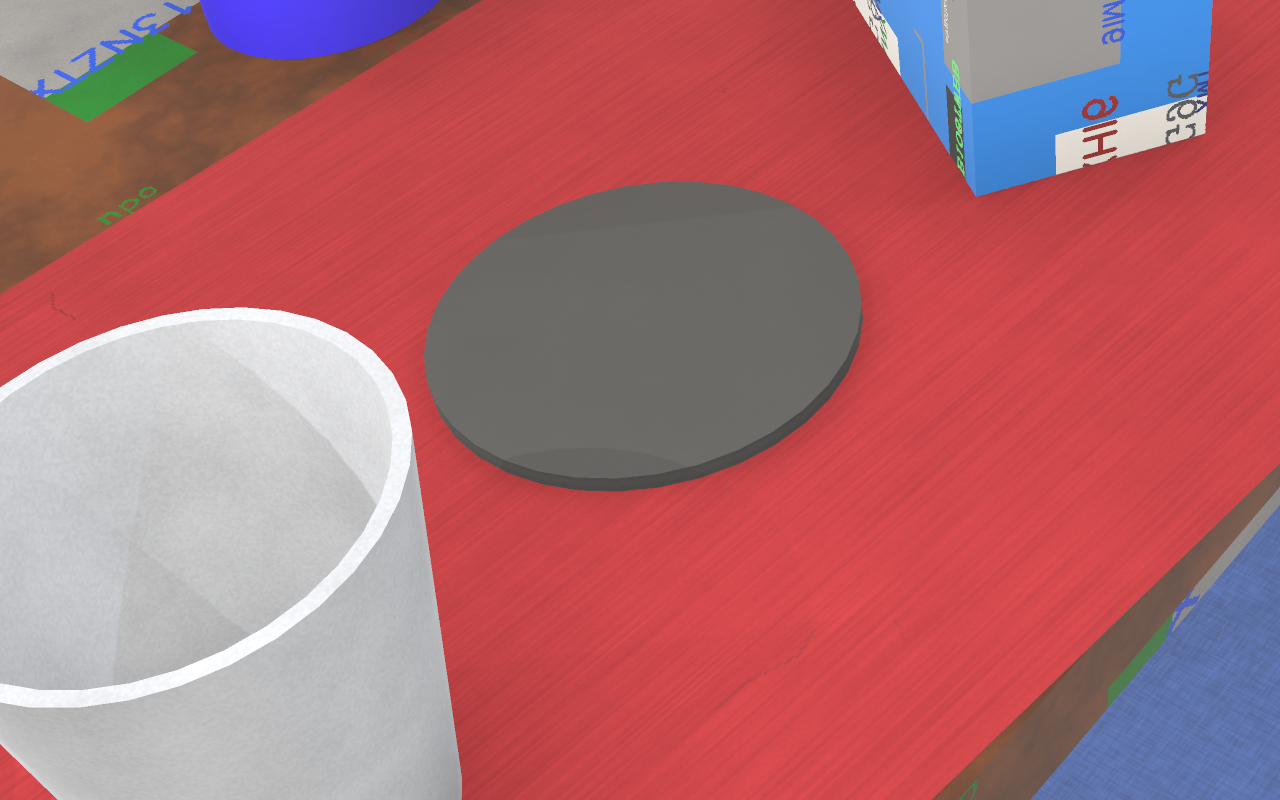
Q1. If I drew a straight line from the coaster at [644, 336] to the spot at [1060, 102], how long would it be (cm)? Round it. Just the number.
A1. 11

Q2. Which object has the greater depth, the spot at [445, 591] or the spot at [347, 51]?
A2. spot at [347, 51]

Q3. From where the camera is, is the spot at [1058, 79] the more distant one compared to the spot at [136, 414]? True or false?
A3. true

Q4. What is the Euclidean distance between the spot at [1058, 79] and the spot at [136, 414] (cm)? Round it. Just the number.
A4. 22

